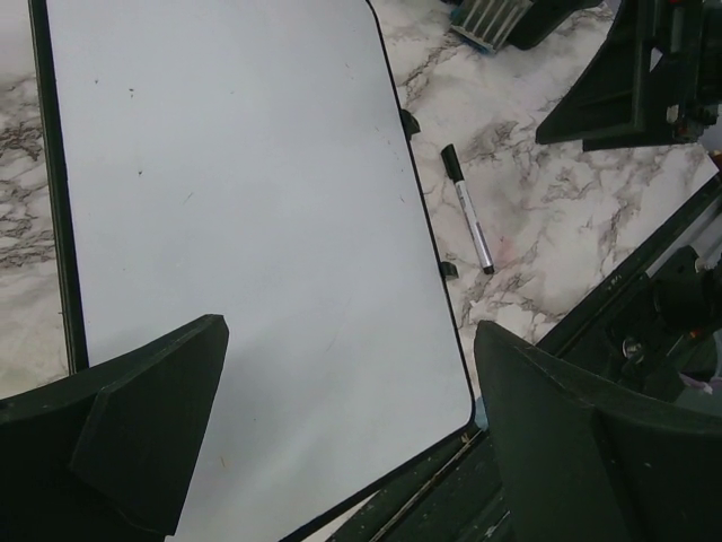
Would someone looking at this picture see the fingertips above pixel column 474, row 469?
Yes.

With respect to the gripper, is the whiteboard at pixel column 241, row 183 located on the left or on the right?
Left.

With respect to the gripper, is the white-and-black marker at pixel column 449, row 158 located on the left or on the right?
Right.

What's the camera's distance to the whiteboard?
243 mm.

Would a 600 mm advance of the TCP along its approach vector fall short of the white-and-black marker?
No.

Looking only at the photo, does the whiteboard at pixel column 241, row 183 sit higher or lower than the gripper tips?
Higher.

